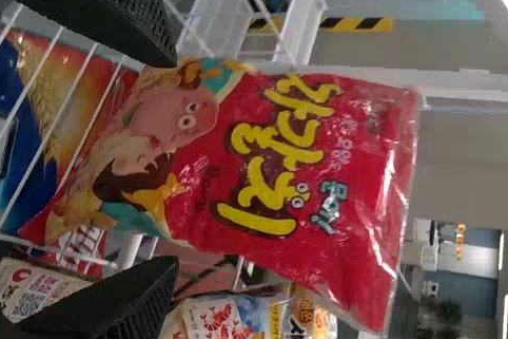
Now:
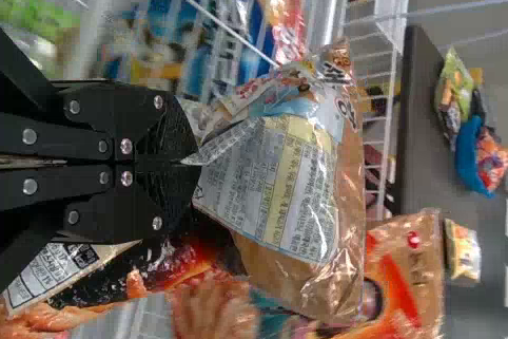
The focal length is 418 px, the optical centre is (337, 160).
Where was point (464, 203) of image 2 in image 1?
hidden
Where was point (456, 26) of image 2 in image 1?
hidden
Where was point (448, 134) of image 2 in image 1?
hidden
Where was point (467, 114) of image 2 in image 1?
hidden
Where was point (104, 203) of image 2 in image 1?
on the gripper
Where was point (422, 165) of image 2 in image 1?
hidden
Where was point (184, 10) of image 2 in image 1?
out of view
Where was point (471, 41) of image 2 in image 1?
hidden
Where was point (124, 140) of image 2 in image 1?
moved
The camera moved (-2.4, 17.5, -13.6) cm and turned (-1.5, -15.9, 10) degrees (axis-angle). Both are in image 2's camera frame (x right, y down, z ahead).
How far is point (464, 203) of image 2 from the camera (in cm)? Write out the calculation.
In image 1: hidden, so can't triangulate
Depth by eye ≈ 152.5 cm
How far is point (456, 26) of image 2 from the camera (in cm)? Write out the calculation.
In image 1: hidden, so can't triangulate
Depth by eye ≈ 179.7 cm
